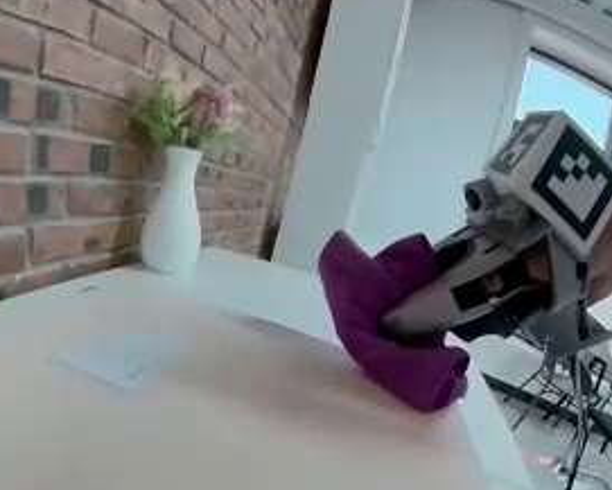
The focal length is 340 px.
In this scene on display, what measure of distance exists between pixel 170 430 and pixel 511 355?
3176 mm

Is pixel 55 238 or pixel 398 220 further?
pixel 398 220

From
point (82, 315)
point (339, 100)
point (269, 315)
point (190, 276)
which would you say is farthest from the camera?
point (339, 100)

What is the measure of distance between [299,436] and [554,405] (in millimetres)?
3245

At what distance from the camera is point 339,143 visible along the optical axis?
1358 mm

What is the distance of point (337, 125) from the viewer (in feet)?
4.437

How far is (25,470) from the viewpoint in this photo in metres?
0.121

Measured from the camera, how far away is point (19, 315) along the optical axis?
0.959ft

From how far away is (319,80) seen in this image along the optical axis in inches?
52.91

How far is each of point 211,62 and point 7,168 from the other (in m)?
0.523

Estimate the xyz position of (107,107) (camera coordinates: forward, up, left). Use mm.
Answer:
(469, 221, 277)

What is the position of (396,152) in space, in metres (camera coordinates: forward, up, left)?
(2.561, 0.665, -0.636)

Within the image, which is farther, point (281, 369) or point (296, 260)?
point (296, 260)

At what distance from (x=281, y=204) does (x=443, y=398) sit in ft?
4.663

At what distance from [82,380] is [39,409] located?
48mm

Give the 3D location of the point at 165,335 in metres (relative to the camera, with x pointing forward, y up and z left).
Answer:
(0.333, -0.090, 0.147)

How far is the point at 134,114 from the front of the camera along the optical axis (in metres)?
0.533

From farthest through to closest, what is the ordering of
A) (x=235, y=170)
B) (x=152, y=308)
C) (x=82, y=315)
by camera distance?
(x=235, y=170) → (x=152, y=308) → (x=82, y=315)

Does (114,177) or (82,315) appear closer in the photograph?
(82,315)

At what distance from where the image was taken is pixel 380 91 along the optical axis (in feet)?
4.344

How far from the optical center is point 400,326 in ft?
0.820

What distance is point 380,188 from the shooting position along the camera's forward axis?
2.587m

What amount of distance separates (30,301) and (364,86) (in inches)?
51.37
